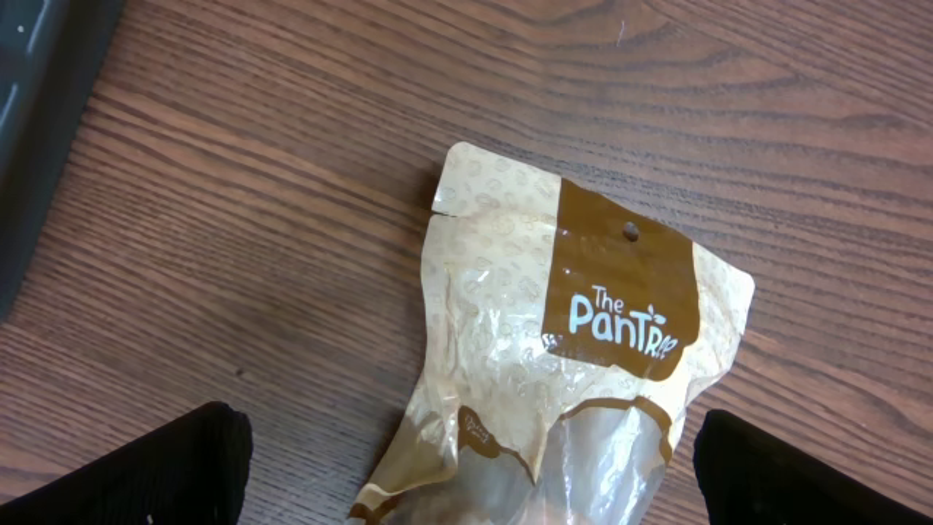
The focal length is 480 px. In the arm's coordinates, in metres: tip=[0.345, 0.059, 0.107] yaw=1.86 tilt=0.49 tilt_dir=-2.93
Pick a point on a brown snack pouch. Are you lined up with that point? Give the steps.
Brown snack pouch: at (588, 308)
Where the gripper would land: (456, 369)
Error right in the image ≈ 0.044 m
Error up in the image ≈ 0.021 m
Image right, in the arm's axes = (cos(yaw), sin(yaw)) = (cos(1.86), sin(1.86)) = (-0.285, 0.958)
Image up, in the arm's axes = (-sin(yaw), cos(yaw)) = (-0.958, -0.285)
Move = error right × image right + error up × image up = 0.044 × (-0.285, 0.958) + 0.021 × (-0.958, -0.285) = (-0.033, 0.036) m
Target = tip + move = (0.345, 0.059) + (-0.033, 0.036) = (0.312, 0.095) m
Distance to move = √((-0.033)² + 0.036²) = 0.049 m
Lined up (within 0.02 m)? 0.049 ≥ 0.02, so no
